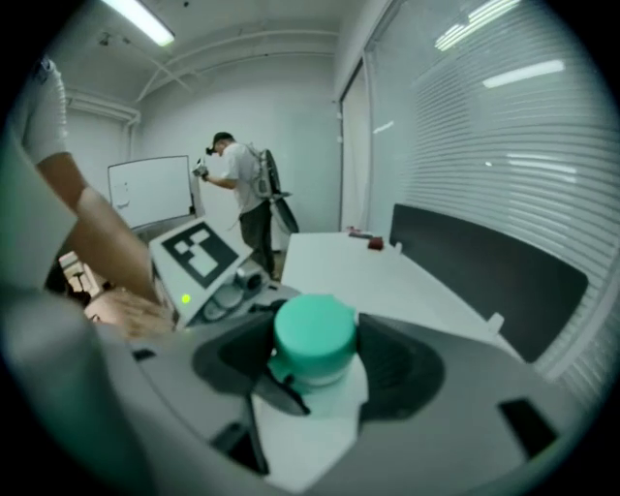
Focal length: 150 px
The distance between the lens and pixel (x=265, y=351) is 79 millimetres.
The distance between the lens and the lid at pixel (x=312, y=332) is 83 millimetres.
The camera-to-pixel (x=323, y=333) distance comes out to 82 millimetres.
